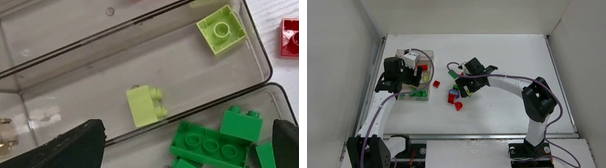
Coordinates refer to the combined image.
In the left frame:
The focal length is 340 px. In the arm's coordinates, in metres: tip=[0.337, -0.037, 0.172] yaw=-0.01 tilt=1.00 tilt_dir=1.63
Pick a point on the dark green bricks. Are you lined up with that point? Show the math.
Dark green bricks: at (209, 146)
Where the gripper would land if it went straight down: (211, 127)
Error right in the picture ≈ -0.001 m
Error up in the picture ≈ -0.016 m
Picture right, in the arm's axes = (cos(yaw), sin(yaw)) = (cos(-0.01), sin(-0.01)) = (1.000, -0.010)
Picture up, in the arm's axes = (-sin(yaw), cos(yaw)) = (0.010, 1.000)
Move = error right × picture right + error up × picture up = -0.001 × (1.000, -0.010) + (-0.016) × (0.010, 1.000) = (-0.001, -0.016) m
New position = tip + move = (0.337, -0.037) + (-0.001, -0.016) = (0.336, -0.053) m
Length of the move = √((-0.001)² + (-0.016)²) = 0.016 m
Lined up (within 0.02 m)? 0.016 < 0.02, so yes
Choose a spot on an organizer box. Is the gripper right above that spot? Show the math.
Organizer box: at (253, 41)
Where the gripper would land if it went straight down: (211, 127)
Error right in the picture ≈ 0.038 m
Error up in the picture ≈ 0.076 m
Picture right, in the arm's axes = (cos(yaw), sin(yaw)) = (cos(-0.01), sin(-0.01)) = (1.000, -0.010)
Picture up, in the arm's axes = (-sin(yaw), cos(yaw)) = (0.010, 1.000)
Move = error right × picture right + error up × picture up = 0.038 × (1.000, -0.010) + 0.076 × (0.010, 1.000) = (0.039, 0.076) m
New position = tip + move = (0.337, -0.037) + (0.039, 0.076) = (0.376, 0.039) m
Length of the move = √(0.039² + 0.076²) = 0.085 m
Lined up (within 0.02 m)? 0.085 ≥ 0.02, so no
